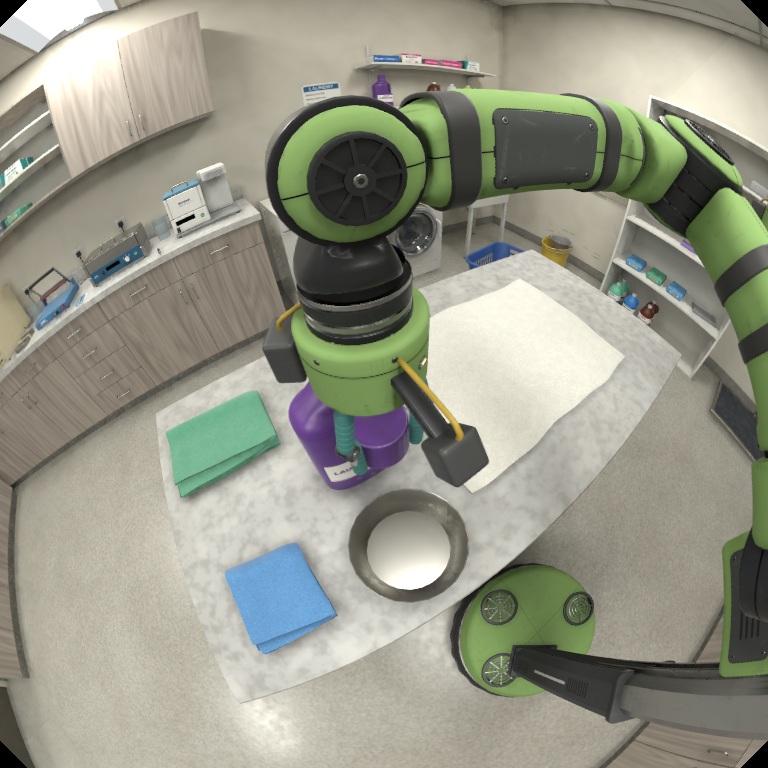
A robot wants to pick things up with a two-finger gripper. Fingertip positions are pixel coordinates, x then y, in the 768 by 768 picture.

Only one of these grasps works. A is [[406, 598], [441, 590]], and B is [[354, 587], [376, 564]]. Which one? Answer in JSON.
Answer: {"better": "B", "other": "too_narrow"}

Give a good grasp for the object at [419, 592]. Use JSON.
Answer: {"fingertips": [[422, 578], [425, 611]]}

